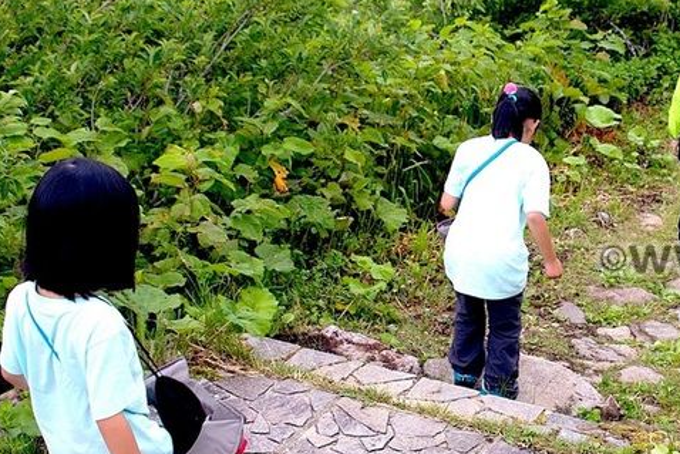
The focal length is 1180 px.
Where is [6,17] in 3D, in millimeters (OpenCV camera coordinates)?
(-1820, -1149, 6739)

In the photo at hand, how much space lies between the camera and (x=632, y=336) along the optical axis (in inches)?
253

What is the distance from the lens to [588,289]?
6.98 m

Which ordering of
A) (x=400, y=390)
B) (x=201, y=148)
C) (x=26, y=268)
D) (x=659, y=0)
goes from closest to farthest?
1. (x=26, y=268)
2. (x=400, y=390)
3. (x=201, y=148)
4. (x=659, y=0)

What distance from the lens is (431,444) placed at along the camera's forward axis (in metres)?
4.83

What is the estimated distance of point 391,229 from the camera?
23.8 feet

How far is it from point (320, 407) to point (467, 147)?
1340 mm

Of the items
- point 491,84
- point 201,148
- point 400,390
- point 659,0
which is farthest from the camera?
point 659,0

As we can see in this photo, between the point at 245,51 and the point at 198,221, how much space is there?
54.1 inches

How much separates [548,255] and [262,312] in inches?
63.5

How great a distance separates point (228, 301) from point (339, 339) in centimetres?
60

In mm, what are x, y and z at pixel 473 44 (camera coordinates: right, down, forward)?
(1003, -1372, 8825)

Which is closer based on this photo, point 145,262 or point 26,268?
point 26,268

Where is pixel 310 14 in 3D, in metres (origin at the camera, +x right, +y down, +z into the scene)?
(-0.18, -1.34, 7.51)

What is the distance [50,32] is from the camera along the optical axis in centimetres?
690

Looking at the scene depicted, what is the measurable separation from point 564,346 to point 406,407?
60.7 inches

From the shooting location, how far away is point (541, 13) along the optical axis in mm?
9730

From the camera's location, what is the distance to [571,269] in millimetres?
7221

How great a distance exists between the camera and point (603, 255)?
7.40 meters

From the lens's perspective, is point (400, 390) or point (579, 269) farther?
point (579, 269)

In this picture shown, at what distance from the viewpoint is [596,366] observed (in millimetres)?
6125

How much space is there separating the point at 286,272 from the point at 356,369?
1.12 meters

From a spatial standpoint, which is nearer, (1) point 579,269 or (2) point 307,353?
(2) point 307,353
